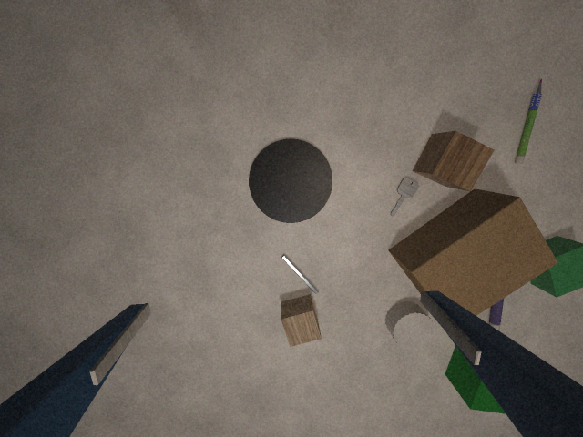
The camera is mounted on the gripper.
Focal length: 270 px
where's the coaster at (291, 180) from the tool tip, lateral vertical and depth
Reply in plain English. 1.0 centimetres right, 0.6 centimetres up and 25.4 centimetres forward to get there.
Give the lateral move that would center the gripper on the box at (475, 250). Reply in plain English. Around 20.5 centimetres right.
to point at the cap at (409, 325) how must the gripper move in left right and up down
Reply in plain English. 16.4 centimetres right and 18.0 centimetres down, then it's aligned.
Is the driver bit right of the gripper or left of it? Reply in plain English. For the driver bit, it's right.
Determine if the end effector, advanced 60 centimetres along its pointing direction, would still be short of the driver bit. No.
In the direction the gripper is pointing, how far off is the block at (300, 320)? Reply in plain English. The block at (300, 320): 20.8 centimetres.
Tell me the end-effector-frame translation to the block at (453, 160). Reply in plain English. Estimate: 18.2 centimetres right, 3.3 centimetres up and 20.8 centimetres forward.
